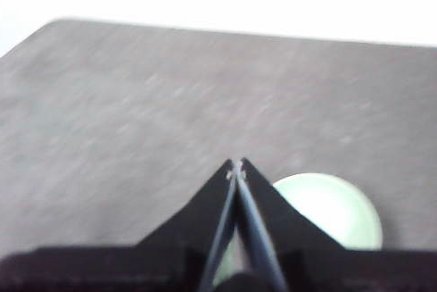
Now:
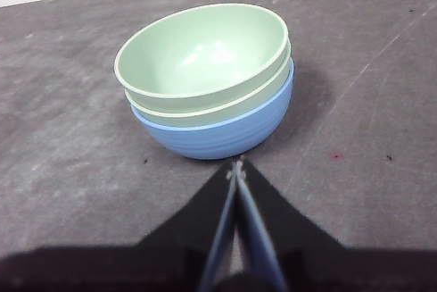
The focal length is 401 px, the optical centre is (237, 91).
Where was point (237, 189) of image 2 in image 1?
on the gripper
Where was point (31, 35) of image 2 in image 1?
[153, 78]
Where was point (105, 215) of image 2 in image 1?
out of view
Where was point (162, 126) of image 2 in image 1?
hidden
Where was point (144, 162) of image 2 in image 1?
hidden
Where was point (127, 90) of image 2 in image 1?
hidden
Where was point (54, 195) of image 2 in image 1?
hidden
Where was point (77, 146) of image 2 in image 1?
hidden
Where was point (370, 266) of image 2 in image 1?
on the gripper
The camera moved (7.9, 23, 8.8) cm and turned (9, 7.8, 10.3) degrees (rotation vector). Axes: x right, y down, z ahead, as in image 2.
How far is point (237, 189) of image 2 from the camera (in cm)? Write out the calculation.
Match in image 1: it moves with the camera, so can't triangulate
Depth: about 11.2 cm
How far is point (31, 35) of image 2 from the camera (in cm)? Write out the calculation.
Match in image 1: (153, 78)
Lens distortion: small
Corrected for the turn = (153, 78) rotated by (-9, -7.8, -10.3) degrees = (98, 163)
Shift in y = 163 - 35 = 128 px
Pixels from centre = 163 - 91 = 72 px
Depth = (focal length * move down - pixels from centre * move ahead) / shift = (401 * 23 - 72 * 8.8) / 128 = (9223 - 633.6) / 128 = 8589.4 / 128 = 67.1 cm
